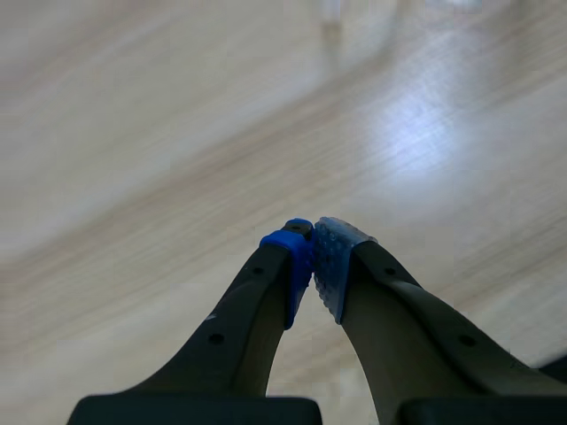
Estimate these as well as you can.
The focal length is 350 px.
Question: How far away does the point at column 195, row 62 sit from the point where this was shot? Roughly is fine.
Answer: 283 mm or so.

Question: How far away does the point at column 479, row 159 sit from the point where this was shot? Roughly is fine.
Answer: 201 mm or so.

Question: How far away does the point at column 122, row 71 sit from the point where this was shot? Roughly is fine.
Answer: 302 mm or so.

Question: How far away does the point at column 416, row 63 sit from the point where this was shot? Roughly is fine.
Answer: 231 mm or so.

